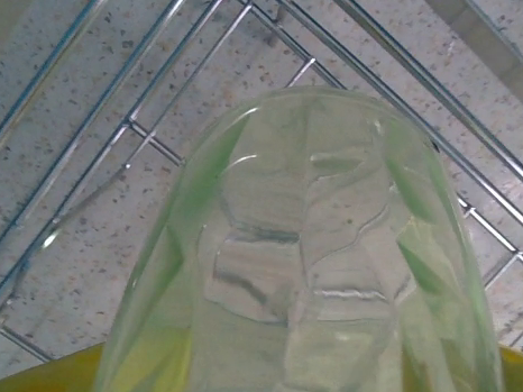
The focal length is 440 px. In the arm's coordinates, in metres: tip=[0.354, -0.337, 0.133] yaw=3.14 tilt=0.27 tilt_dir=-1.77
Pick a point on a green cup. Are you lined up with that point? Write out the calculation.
Green cup: pixel (302, 297)
Spot straight below the gripper: (284, 226)
Gap right in the image ≈ 0.000 m
Gap up in the image ≈ 0.028 m, after correcting for the viewing angle (in raw pixels, the point is below the landing spot)
Image right, in the arm's axes = (cos(yaw), sin(yaw)) = (cos(3.14), sin(3.14)) = (-1.000, 0.002)
Image up, in the arm's axes = (-sin(yaw), cos(yaw)) = (-0.002, -1.000)
Move = gap right × image right + gap up × image up = 0.000 × (-1.000, 0.002) + 0.028 × (-0.002, -1.000) = (0.000, -0.028) m
New position = tip + move = (0.354, -0.337) + (0.000, -0.028) = (0.354, -0.365) m
Length of the move = √(0.000² + (-0.028)²) = 0.028 m
Lined up (within 0.02 m)? 0.028 ≥ 0.02, so no
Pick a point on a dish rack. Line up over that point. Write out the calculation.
Dish rack: pixel (438, 93)
Spot straight below the gripper: (284, 226)
Gap right in the image ≈ 0.069 m
Gap up in the image ≈ 0.061 m
Image right, in the arm's axes = (cos(yaw), sin(yaw)) = (cos(3.14), sin(3.14)) = (-1.000, 0.002)
Image up, in the arm's axes = (-sin(yaw), cos(yaw)) = (-0.002, -1.000)
Move = gap right × image right + gap up × image up = 0.069 × (-1.000, 0.002) + 0.061 × (-0.002, -1.000) = (-0.069, -0.061) m
New position = tip + move = (0.354, -0.337) + (-0.069, -0.061) = (0.285, -0.398) m
Length of the move = √((-0.069)² + (-0.061)²) = 0.092 m
Lined up before moving (within 0.02 m)? 0.092 ≥ 0.02, so no
